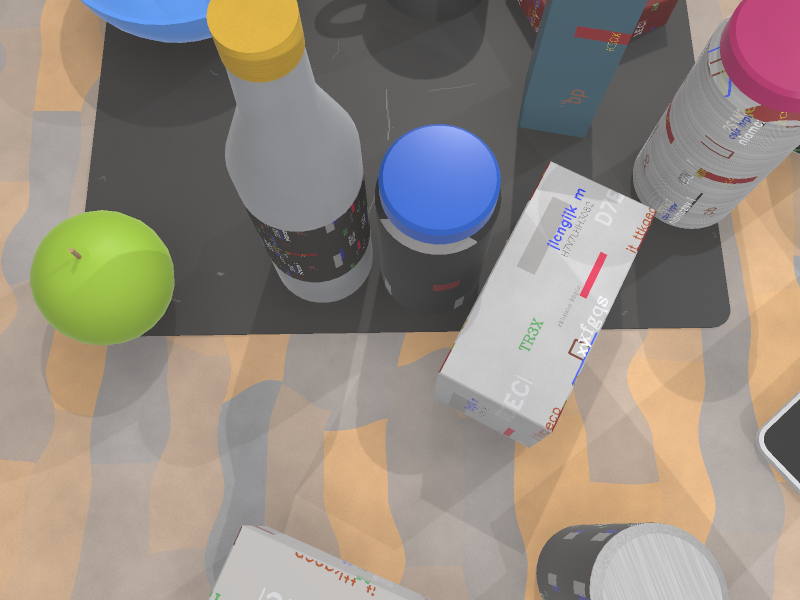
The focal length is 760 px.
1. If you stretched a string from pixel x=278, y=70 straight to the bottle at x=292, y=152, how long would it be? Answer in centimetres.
4.9
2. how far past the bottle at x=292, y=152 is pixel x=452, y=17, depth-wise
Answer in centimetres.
21.4
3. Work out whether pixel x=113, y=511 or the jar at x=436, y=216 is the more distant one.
pixel x=113, y=511
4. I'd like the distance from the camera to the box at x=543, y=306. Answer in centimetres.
38.4
